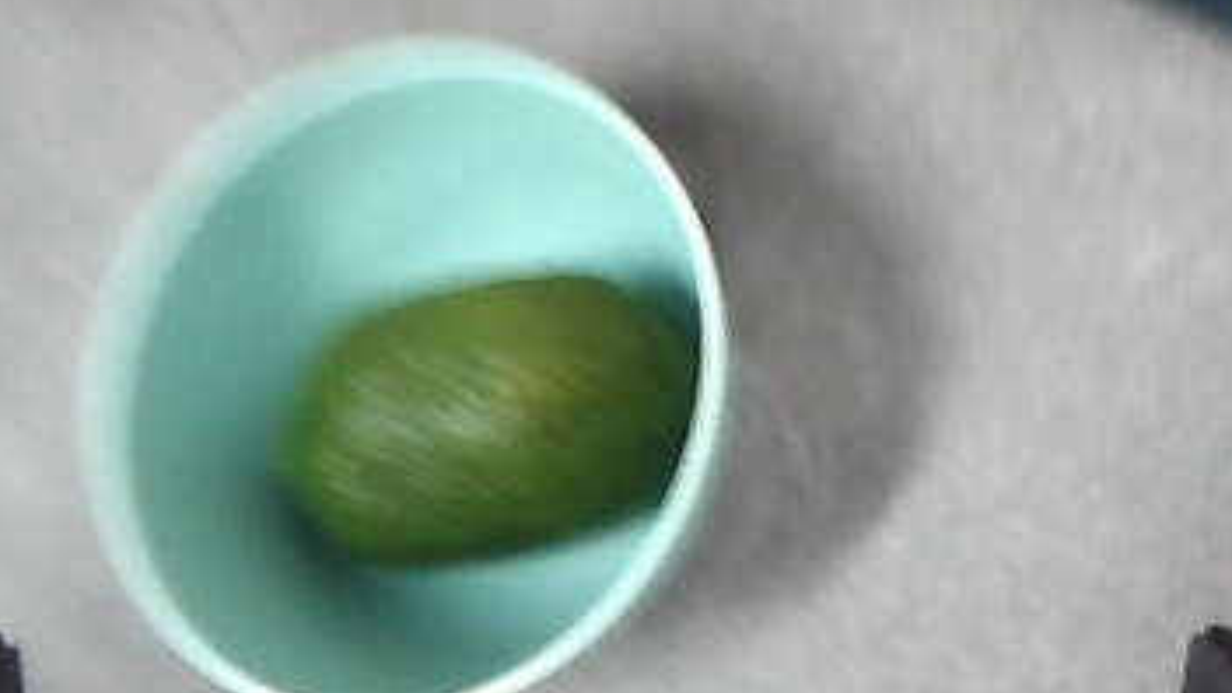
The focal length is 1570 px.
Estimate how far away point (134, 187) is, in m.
0.371
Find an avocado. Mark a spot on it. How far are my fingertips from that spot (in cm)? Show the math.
Where the fingertips would meet: at (614, 682), depth ~ 12.3 cm
Avocado: at (477, 421), depth ~ 27.5 cm
Forward = object depth - fingertip depth = 27.5 - 12.3 = 15.2 cm
Right of the fingertips ~ -2.3 cm
Down from the fingertips ~ -0.9 cm
Distance = sqrt(forward**2 + right**2 + down**2) = sqrt(15.2**2 + (-2.3)**2 + (-0.9)**2) = 15.4 cm
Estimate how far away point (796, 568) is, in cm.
29.5
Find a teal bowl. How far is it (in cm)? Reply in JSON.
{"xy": [400, 169], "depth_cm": 30.8}
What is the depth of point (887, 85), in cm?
31.4
